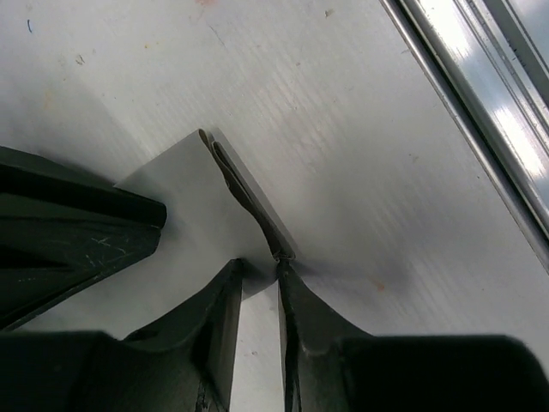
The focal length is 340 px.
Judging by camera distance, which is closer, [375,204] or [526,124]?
[526,124]

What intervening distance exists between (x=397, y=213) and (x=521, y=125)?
0.05 metres

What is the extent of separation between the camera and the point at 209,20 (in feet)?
0.42

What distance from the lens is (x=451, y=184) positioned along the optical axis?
0.12 m

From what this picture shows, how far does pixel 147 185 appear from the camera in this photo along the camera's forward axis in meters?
0.16

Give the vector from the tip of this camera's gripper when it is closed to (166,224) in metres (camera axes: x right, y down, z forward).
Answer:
(-0.047, -0.017, 0.013)

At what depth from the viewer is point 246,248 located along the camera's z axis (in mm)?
150

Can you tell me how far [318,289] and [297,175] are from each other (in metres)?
0.05

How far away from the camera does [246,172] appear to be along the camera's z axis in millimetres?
143

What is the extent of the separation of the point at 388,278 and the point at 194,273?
92 mm

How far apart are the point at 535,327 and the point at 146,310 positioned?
18.5 centimetres

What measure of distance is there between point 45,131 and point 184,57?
0.09 m

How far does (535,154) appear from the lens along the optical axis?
0.10 metres

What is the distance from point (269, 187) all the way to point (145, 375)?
11.3 cm

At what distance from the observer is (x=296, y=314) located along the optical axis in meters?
0.09

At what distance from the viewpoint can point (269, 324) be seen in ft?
0.26

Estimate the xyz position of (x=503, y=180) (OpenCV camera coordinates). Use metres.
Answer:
(0.076, -0.009, 0.112)

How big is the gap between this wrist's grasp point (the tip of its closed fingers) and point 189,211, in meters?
0.04

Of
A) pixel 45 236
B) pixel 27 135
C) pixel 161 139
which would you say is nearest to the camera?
pixel 45 236

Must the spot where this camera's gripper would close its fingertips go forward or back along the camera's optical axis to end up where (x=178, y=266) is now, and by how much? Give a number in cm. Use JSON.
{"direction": "forward", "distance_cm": 2.0}

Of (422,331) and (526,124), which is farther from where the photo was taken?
(422,331)

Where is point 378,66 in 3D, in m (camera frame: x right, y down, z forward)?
(0.034, -0.049, 0.113)

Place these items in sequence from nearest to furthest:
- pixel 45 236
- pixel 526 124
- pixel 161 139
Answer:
1. pixel 526 124
2. pixel 45 236
3. pixel 161 139

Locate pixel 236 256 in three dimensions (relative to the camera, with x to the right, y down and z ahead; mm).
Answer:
(-20, 22, 153)

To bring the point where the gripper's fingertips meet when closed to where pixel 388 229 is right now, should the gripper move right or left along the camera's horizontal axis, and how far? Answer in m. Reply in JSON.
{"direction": "right", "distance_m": 0.050}

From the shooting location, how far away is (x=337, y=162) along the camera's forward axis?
0.422 feet
